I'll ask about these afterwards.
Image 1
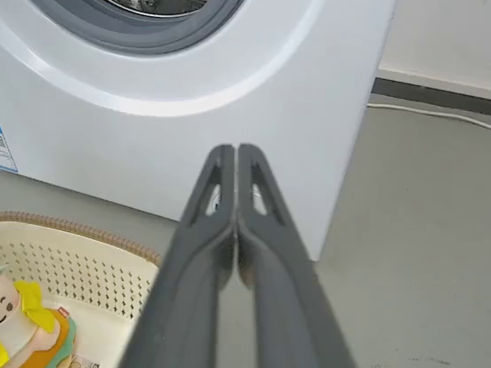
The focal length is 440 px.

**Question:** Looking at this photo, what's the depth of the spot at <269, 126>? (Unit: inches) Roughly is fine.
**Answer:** 20 in.

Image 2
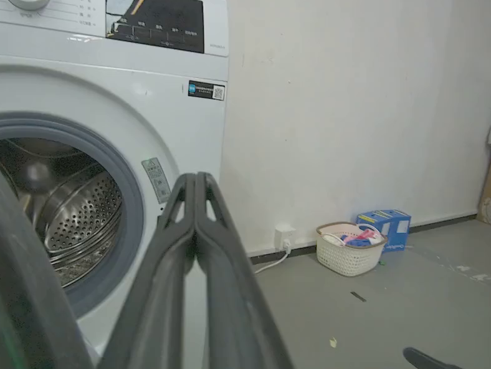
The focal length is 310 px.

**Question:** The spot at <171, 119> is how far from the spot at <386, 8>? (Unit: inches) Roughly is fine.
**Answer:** 52 in.

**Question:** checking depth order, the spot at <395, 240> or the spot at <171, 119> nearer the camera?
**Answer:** The spot at <171, 119>.

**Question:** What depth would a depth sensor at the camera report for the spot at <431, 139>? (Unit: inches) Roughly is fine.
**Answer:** 70 in.

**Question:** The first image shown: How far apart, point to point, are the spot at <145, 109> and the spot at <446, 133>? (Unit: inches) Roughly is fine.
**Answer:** 28 in.

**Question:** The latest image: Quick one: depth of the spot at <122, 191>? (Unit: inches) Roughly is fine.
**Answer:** 18 in.

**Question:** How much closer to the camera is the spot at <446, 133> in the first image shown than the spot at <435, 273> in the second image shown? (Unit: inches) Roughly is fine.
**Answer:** 21 in.

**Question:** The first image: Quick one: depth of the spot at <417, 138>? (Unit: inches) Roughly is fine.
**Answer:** 37 in.

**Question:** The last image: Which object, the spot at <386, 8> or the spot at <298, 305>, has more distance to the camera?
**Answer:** The spot at <386, 8>.

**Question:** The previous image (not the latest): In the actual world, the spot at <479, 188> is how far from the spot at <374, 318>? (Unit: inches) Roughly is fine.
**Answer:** 15 in.

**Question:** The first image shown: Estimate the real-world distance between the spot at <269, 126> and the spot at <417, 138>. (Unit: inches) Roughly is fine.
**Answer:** 22 in.

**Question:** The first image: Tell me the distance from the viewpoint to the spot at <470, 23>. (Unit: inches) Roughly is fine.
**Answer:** 34 in.

